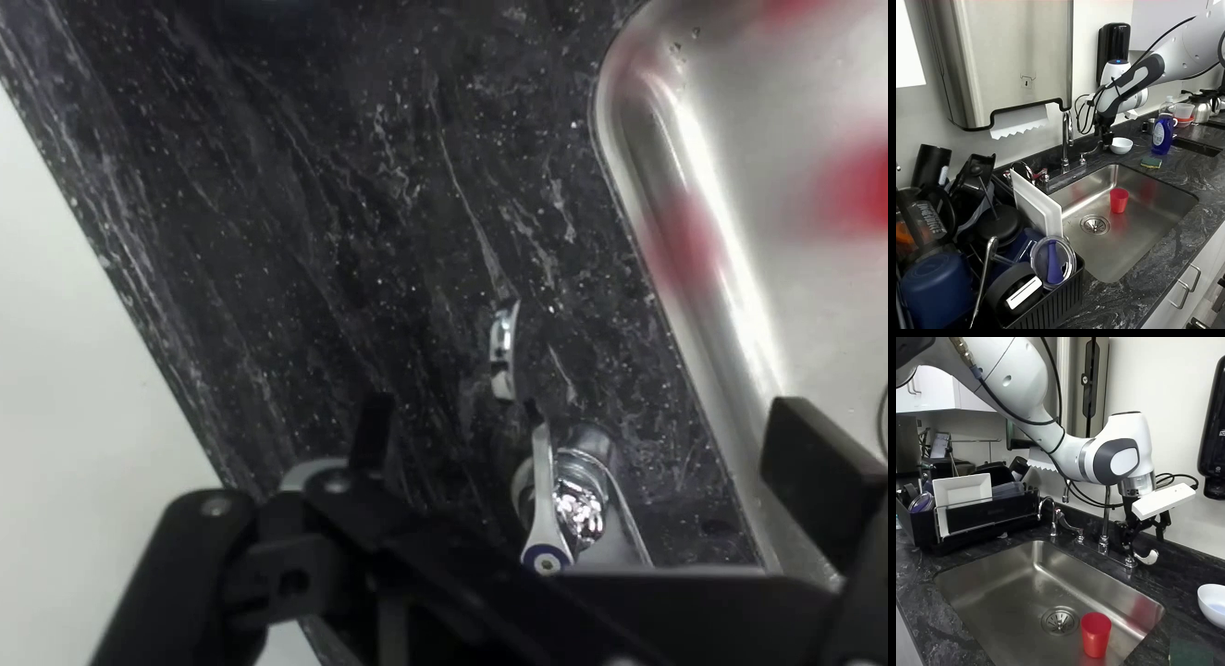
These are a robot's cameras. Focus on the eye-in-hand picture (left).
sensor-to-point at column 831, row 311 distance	365 millimeters.
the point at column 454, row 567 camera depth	87 millimeters.
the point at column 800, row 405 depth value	147 millimeters.
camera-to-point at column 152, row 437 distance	204 millimeters.
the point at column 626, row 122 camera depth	334 millimeters.
